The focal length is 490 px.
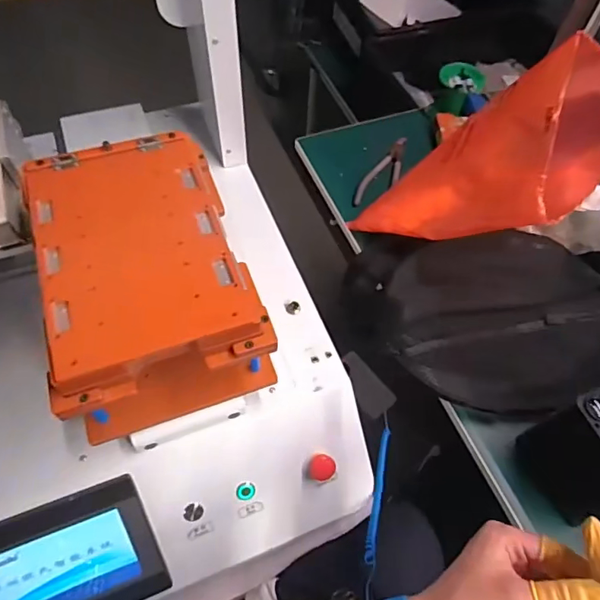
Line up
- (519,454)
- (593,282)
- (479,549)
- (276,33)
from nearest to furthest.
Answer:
(479,549) < (519,454) < (593,282) < (276,33)

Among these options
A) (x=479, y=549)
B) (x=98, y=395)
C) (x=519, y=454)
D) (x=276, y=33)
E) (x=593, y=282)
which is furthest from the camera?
(x=276, y=33)

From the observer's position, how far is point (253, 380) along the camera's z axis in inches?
20.57

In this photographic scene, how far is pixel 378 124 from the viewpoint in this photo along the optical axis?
754 mm

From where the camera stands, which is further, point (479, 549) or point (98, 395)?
point (98, 395)

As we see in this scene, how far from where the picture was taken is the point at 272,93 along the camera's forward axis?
187.1 cm

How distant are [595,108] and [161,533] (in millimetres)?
652

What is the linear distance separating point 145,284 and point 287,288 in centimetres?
23.1

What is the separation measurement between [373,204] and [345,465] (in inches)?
13.32

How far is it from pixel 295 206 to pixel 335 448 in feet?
4.772

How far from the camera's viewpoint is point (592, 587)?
310mm

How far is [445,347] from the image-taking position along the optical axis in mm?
566

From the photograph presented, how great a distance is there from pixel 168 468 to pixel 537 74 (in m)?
0.560

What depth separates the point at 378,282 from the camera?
2.018ft

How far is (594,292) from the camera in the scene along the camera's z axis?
58.9cm

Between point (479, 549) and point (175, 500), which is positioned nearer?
point (479, 549)

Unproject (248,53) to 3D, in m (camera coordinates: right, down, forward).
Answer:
(-0.179, -0.865, 1.732)

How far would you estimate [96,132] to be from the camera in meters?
0.727

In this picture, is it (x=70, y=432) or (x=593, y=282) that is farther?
(x=593, y=282)

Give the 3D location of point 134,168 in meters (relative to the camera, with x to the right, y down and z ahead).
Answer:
(-0.167, -0.132, 0.498)

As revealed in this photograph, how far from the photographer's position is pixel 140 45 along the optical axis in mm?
2455

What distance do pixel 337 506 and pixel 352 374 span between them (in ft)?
2.321

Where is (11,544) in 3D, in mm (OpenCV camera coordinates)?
(-287, 244, 495)
